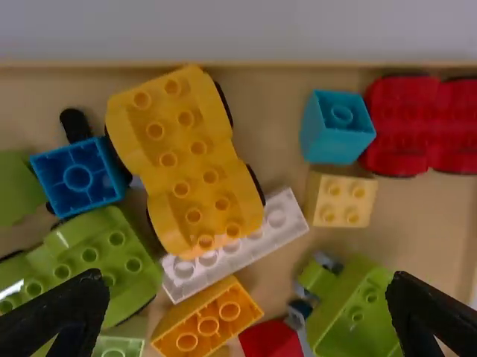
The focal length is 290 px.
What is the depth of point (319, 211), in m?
0.182
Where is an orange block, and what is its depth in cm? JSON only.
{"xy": [206, 318], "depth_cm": 17.8}
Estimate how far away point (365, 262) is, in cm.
18.0
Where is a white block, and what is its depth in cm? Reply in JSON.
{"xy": [287, 215], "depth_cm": 18.2}
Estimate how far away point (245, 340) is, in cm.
20.6
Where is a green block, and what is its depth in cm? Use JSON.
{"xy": [358, 309], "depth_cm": 20.1}
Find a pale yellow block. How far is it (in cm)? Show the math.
Position in the image: (341, 199)
Edge pixels: (305, 197), (373, 207)
Apparent size = sqrt((373 - 305)**2 + (207 - 197)**2) = 69 px
Physical size ~ 4.4 cm
Depth = focal length * physical size / apparent size = 290 * 4.4 / 69 = 18.5 cm
